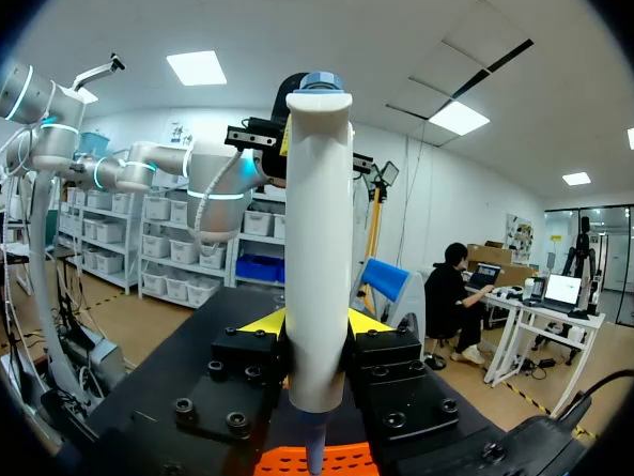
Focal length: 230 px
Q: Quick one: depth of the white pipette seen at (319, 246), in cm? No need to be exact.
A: approx. 8 centimetres
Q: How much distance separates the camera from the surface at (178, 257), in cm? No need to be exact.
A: approx. 209 centimetres
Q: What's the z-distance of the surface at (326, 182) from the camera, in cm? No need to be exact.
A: approx. 8 centimetres
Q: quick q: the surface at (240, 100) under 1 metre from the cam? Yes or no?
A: no
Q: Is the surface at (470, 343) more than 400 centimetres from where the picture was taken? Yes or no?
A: no
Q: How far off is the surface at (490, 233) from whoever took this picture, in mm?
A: approx. 3131 millimetres
